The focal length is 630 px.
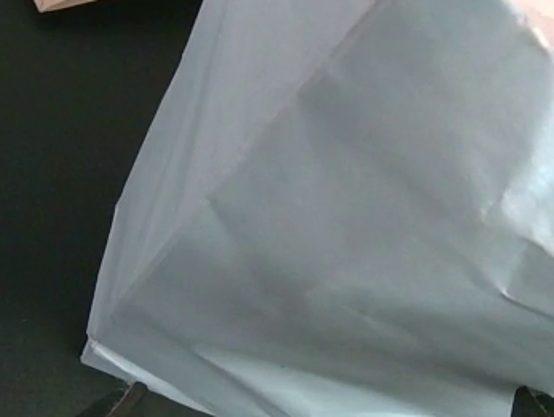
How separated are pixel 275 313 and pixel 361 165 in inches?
2.09

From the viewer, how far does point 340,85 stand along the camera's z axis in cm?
6.0

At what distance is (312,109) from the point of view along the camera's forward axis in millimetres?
65

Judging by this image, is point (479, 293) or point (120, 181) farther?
point (120, 181)

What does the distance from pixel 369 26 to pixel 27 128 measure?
0.952 feet

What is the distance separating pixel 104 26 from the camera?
13.88 inches

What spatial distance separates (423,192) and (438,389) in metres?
0.072

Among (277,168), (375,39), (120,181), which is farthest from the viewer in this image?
(120,181)

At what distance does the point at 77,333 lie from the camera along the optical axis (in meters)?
0.285

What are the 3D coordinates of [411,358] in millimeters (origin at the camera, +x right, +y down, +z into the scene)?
(24, 26, 109)

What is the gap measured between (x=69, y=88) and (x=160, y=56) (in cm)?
5.6

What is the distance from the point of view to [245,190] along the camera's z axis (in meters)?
0.084

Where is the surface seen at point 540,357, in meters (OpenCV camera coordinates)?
(0.036, 0.020, 0.083)

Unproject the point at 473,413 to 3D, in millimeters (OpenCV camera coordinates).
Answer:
(43, 45, 134)

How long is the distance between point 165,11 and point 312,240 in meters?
0.320

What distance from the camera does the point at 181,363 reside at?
18.4 cm

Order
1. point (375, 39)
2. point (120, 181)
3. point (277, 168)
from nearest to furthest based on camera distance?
point (375, 39), point (277, 168), point (120, 181)

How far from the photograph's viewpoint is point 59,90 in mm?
327

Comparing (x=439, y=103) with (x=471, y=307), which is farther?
(x=471, y=307)

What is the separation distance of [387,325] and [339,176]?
0.114 feet

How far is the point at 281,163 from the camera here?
74mm

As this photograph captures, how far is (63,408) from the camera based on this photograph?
0.271 metres

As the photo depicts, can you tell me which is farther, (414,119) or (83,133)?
(83,133)
